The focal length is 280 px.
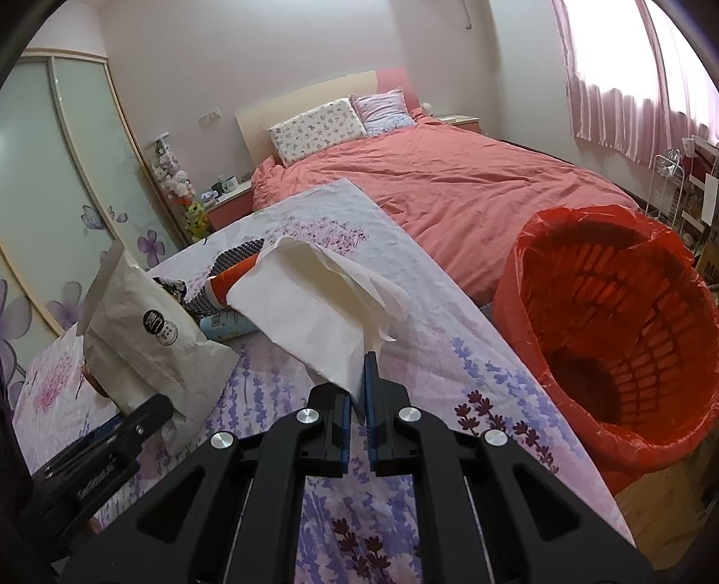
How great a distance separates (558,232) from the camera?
23.4 centimetres

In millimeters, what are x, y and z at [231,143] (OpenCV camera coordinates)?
(-1007, -1173, 1772)

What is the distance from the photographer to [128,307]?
14.7 centimetres

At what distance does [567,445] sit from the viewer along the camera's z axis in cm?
9.7

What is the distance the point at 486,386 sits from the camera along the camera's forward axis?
0.455ft

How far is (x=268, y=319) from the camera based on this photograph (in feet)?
0.34

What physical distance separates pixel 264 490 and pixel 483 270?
0.60 metres

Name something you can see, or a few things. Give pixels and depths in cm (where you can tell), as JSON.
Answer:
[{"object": "red cover", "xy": [449, 189], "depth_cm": 88.8}, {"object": "red bag", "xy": [619, 324]}, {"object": "white tissue", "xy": [314, 306], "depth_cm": 11.8}, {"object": "small bottle", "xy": [224, 325], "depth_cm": 21.5}]

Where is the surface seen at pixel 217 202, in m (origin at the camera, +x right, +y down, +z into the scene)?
(-1.021, -0.645, 1.724)

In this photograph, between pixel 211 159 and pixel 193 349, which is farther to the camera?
pixel 211 159

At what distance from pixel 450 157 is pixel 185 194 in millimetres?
1847

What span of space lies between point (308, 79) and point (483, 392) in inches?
92.27

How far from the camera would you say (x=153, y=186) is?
1.64m

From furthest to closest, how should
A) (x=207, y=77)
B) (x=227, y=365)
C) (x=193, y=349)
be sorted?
(x=207, y=77) → (x=227, y=365) → (x=193, y=349)

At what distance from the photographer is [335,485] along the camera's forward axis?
121 millimetres

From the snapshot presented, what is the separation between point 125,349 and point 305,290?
6.03 inches

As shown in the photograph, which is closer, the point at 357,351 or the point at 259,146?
the point at 357,351

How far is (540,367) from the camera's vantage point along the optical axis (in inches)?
5.62
